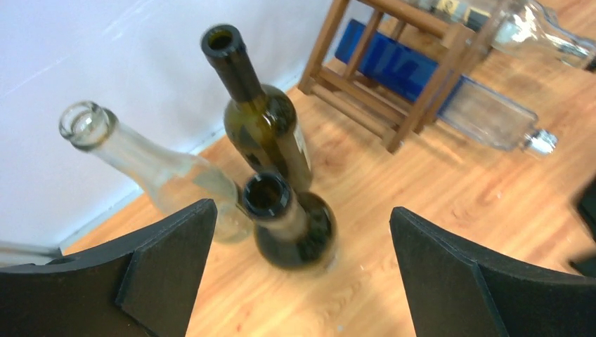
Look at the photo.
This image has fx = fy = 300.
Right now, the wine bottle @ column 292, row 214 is 36 millimeters from the gripper tips.
